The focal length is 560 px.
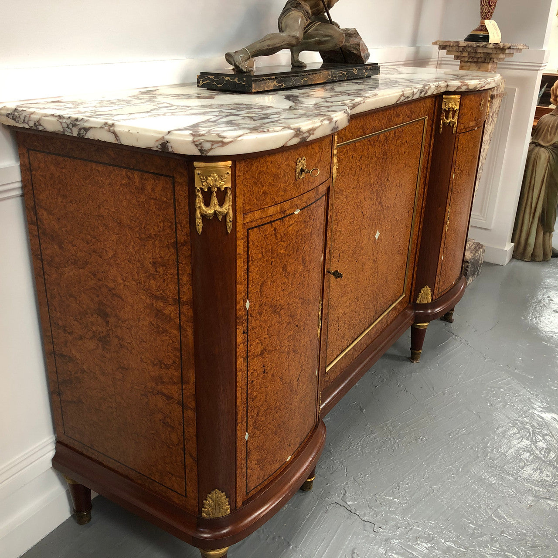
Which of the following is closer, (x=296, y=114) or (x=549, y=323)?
(x=296, y=114)

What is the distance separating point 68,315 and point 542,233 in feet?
11.6

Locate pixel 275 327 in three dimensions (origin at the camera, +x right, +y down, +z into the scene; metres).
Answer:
(-0.01, 0.12, 1.39)

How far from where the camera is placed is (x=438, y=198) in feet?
8.06

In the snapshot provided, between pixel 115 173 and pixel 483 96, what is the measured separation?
1829mm

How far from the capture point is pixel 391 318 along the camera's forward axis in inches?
97.8

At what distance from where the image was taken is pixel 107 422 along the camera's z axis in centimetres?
156

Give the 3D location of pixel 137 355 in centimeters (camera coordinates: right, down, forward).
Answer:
(-36, 19, 142)

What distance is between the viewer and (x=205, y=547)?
1422mm

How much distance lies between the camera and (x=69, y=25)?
5.09 ft

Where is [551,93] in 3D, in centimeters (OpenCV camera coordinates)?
(200, -136, 413)

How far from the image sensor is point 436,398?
2504 millimetres

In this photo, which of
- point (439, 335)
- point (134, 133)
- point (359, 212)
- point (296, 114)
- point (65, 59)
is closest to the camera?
point (134, 133)

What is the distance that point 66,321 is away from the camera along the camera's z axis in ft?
5.07

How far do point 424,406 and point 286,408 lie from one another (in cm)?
113

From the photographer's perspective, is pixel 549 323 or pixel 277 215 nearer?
pixel 277 215

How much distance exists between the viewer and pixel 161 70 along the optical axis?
1866mm

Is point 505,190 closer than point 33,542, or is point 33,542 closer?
point 33,542

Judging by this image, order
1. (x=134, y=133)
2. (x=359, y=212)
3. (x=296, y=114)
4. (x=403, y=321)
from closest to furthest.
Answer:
(x=134, y=133) → (x=296, y=114) → (x=359, y=212) → (x=403, y=321)

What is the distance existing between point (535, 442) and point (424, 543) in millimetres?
757

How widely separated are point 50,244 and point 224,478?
75 cm

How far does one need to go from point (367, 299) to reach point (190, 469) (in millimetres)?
1027

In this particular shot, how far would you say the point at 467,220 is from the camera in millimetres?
2834
